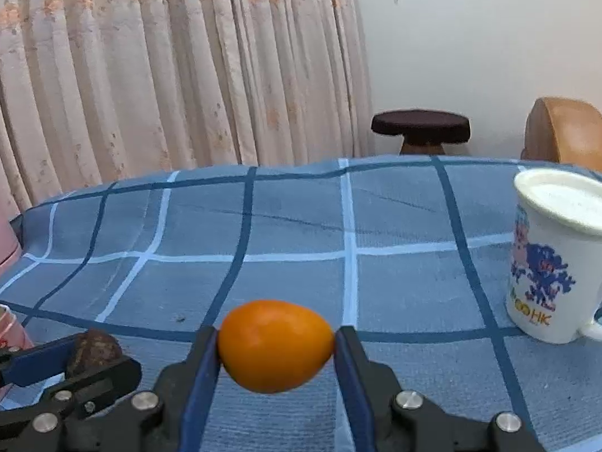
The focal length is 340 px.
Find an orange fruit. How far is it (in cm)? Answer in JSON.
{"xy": [271, 345], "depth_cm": 10.8}
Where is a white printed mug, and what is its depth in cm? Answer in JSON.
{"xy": [565, 282], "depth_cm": 14.9}
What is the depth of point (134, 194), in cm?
41.3
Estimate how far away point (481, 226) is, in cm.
28.1
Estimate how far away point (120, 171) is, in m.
1.17
